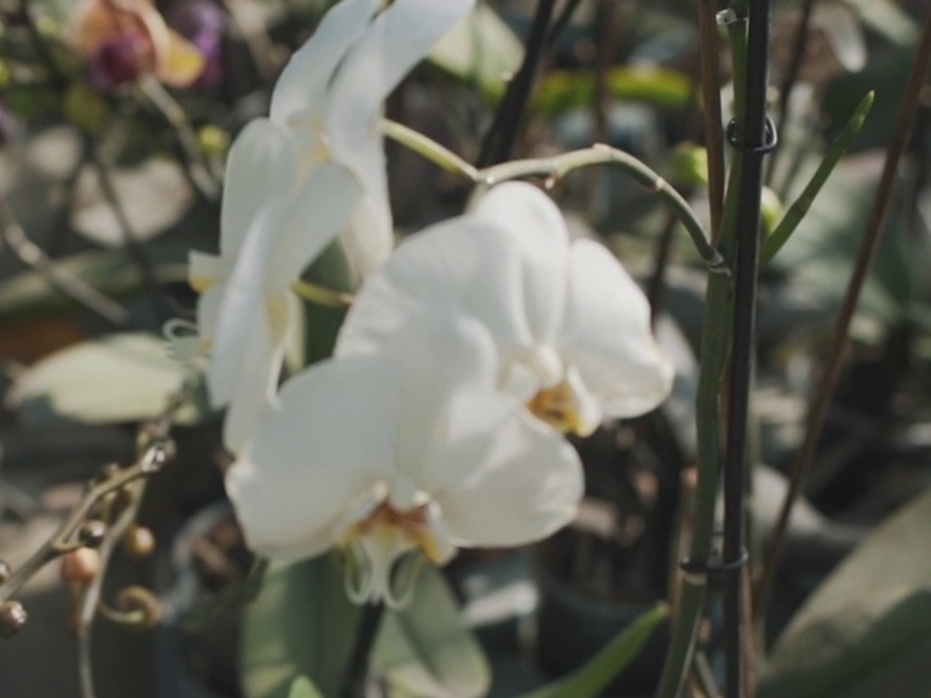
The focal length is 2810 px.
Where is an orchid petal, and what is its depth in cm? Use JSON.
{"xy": [316, 456], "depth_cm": 77.8}
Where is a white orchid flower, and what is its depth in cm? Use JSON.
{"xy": [401, 464], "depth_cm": 78.9}
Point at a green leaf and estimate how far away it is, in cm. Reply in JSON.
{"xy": [907, 614], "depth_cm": 111.0}
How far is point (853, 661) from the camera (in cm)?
111.2
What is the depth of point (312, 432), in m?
0.774
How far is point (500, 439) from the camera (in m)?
0.775
